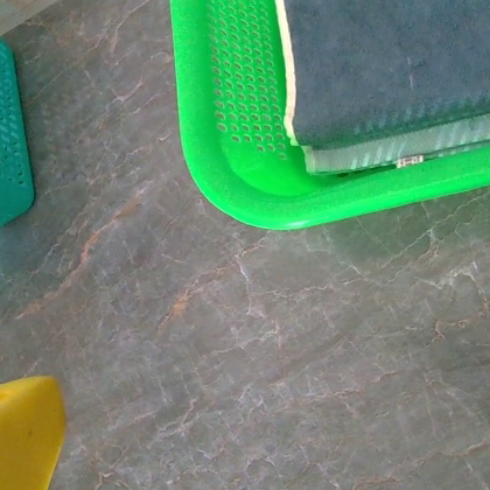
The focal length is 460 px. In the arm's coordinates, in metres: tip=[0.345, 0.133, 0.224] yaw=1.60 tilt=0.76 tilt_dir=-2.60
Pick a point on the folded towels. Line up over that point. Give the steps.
Folded towels: pixel (473, 32)
Going straight down, the gripper lands at: (435, 341)
Error right in the picture ≈ 0.037 m
Error up in the picture ≈ 0.174 m
Picture right, in the arm's axes = (cos(yaw), sin(yaw)) = (cos(1.60), sin(1.60)) = (-0.029, 1.000)
Picture up, in the arm's axes = (-sin(yaw), cos(yaw)) = (-1.000, -0.029)
Move = error right * picture right + error up * picture up = 0.037 * (-0.029, 1.000) + 0.174 * (-1.000, -0.029) = (-0.175, 0.032) m
Target = tip + move = (0.345, 0.133) + (-0.175, 0.032) = (0.170, 0.165) m
Length of the move = sqrt((-0.175)^2 + 0.032^2) = 0.178 m
Already lined up (within 0.02 m)? 0.178 >= 0.02, so no
